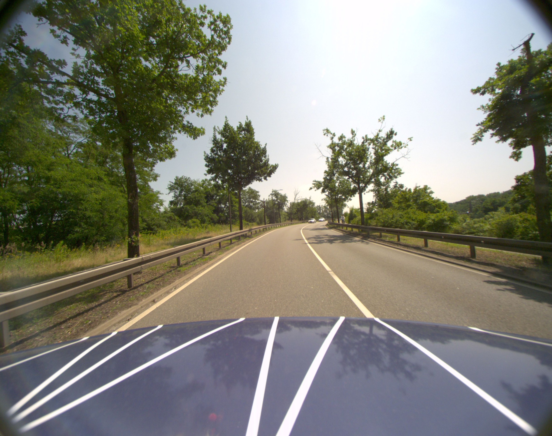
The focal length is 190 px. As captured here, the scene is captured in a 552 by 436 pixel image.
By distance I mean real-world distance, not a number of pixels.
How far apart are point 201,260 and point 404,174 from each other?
48.6 ft

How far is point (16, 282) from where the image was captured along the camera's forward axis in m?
5.62

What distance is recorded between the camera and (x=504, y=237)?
335 inches

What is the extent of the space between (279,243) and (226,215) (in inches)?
1232

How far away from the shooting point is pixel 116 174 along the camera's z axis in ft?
66.5

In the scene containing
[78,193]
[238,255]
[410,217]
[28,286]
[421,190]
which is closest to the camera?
[28,286]

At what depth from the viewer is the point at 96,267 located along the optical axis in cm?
756

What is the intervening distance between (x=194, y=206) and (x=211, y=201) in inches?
421

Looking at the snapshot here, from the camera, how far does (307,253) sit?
8971mm

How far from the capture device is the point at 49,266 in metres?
7.66

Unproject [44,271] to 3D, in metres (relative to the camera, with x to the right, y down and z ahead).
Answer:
(-8.46, 1.87, 7.06)

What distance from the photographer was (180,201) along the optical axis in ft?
115

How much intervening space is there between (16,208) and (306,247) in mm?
16154

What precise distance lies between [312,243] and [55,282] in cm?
1135

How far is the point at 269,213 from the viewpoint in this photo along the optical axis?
5532cm

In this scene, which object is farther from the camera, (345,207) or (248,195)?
(248,195)

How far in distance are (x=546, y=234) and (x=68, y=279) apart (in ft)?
44.2

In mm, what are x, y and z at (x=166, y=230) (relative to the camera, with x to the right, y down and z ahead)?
(-13208, 1275, 23034)

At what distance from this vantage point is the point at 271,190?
1583 inches

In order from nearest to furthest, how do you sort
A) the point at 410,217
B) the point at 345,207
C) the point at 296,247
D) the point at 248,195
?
the point at 296,247, the point at 410,217, the point at 345,207, the point at 248,195

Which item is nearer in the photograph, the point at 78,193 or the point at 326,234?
the point at 78,193

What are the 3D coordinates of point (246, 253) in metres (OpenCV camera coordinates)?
(-1.51, 1.62, 9.51)

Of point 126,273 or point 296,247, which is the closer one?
point 126,273
